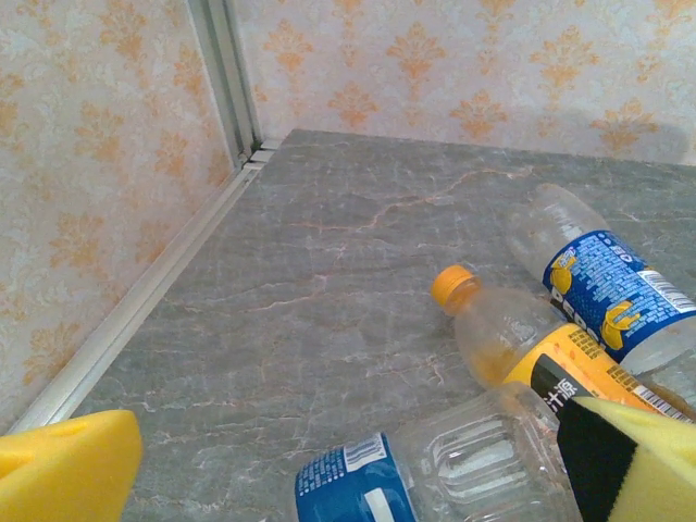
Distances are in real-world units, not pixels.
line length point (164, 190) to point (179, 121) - 7.7 cm
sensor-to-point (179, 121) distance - 45.6 cm
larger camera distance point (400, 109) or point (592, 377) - point (400, 109)
